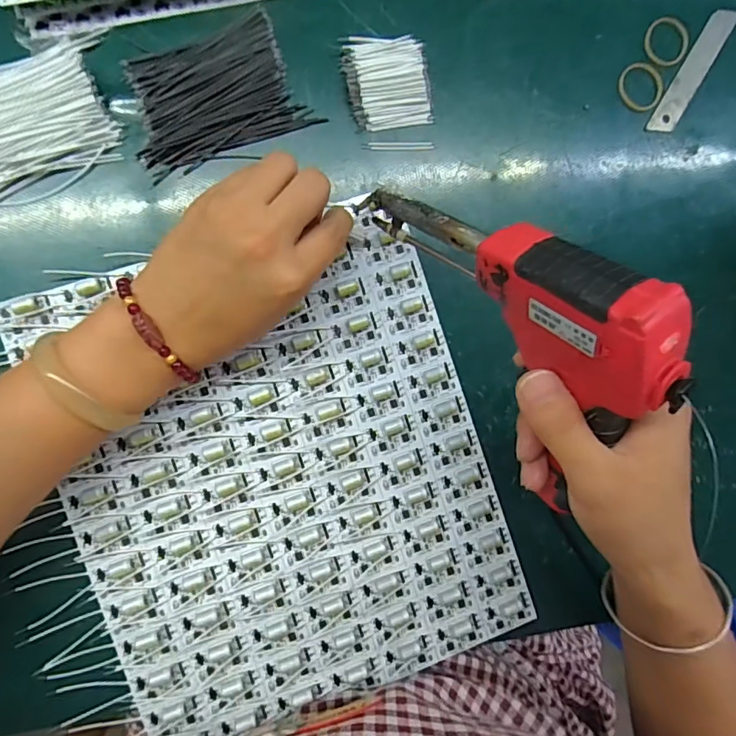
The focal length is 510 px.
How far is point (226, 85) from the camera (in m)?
0.293
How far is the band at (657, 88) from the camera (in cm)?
33.9
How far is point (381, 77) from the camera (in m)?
0.306
